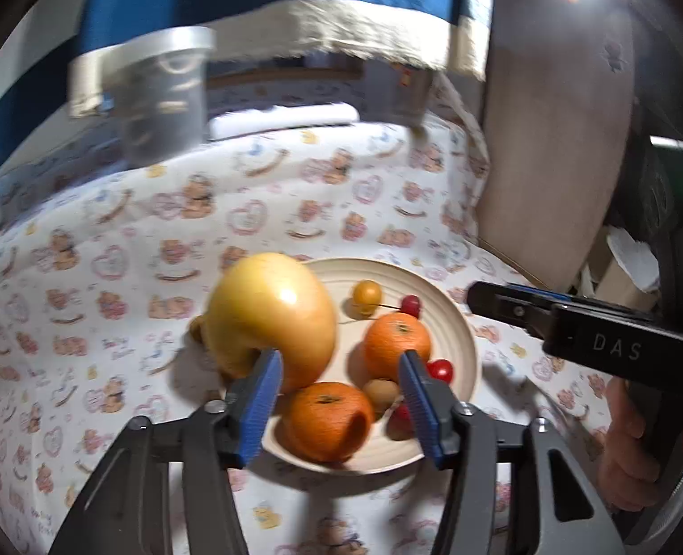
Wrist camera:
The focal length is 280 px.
- The small brown fruit at x=379, y=392 or the spot at pixel x=378, y=307: which one is farther away from the camera?
- The spot at pixel x=378, y=307.
- What distance separates the spot at pixel x=528, y=227 from the camera? A rough figure will do.
- 12in.
- Ranking the spot at pixel x=286, y=238 and the spot at pixel x=340, y=336 by distance from the camera, which comes out farther?
- The spot at pixel x=286, y=238.
